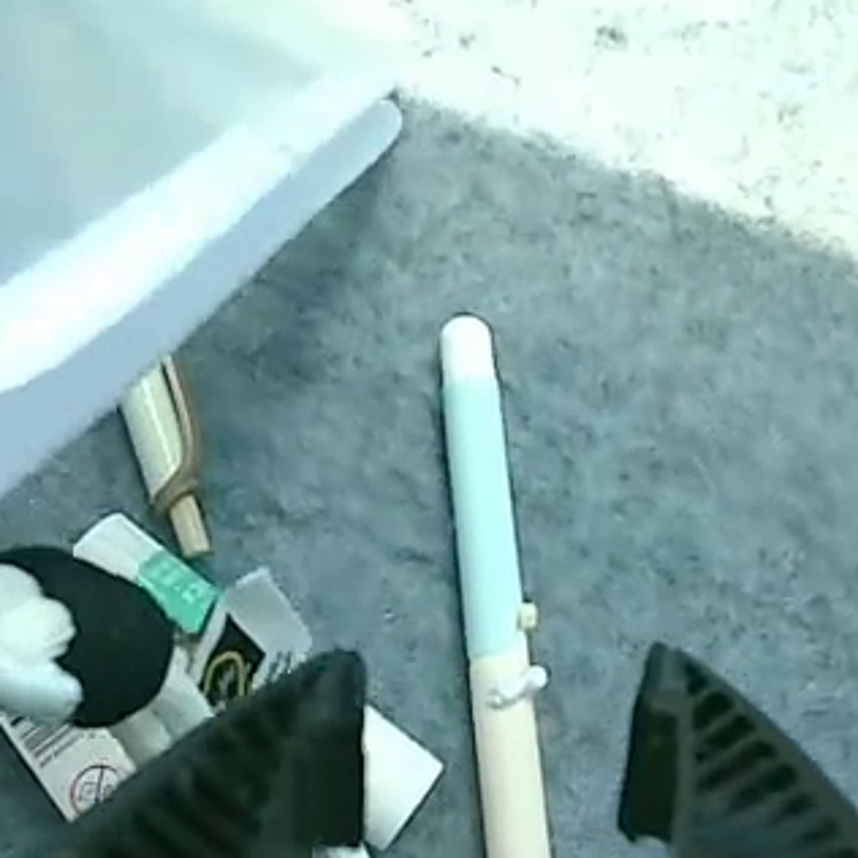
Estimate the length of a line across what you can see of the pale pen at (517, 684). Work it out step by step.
Real size ≈ 1.6 cm
Edge pixels: (467, 689), (548, 681)
Size in pixels = √((548 - 467)² + (689 - 681)²) = 81 px
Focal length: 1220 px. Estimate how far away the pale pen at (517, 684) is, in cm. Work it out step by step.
Depth = focal length · real size / size in pixels = 1220 · 1.6 / 81 = 24.1 cm
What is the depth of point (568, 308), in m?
0.271
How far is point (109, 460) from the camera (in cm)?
25.5
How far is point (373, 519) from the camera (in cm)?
25.5
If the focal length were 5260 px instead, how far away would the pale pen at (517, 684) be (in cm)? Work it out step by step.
Depth = focal length · real size / size in pixels = 5260 · 1.6 / 81 = 103.9 cm
